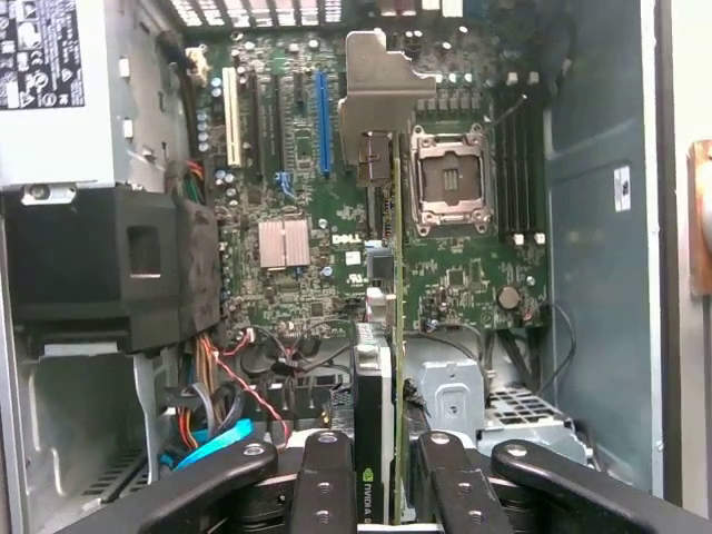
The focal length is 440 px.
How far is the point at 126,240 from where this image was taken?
25.9 cm

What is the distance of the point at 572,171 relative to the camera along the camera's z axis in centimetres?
37.1

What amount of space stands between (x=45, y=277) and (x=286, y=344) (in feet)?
0.667

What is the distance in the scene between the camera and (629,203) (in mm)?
301

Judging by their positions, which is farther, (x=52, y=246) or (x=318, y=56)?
(x=318, y=56)

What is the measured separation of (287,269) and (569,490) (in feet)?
1.112

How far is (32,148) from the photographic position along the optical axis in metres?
0.250

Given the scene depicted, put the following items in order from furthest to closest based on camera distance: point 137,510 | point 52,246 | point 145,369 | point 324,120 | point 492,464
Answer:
point 324,120 > point 145,369 > point 52,246 > point 492,464 > point 137,510

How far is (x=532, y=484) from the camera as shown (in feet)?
0.302

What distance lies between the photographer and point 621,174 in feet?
1.008

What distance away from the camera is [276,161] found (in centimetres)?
40.2

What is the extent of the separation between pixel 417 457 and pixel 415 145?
344mm

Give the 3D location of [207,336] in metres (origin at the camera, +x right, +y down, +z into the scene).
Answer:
(-0.118, 0.051, 0.349)

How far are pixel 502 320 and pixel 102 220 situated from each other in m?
0.341

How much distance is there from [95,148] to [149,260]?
0.072 metres

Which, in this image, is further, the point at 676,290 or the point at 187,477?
the point at 676,290

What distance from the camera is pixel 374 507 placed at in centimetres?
12.2

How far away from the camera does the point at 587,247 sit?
13.89 inches

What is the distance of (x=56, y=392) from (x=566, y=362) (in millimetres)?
408

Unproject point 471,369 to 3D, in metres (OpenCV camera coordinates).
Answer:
(0.089, 0.075, 0.336)

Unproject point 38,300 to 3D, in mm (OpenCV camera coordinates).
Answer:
(-186, 17, 254)

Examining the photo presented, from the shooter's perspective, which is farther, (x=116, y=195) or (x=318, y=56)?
(x=318, y=56)

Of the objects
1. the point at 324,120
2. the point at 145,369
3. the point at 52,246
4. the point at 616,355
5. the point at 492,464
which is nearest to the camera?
the point at 492,464
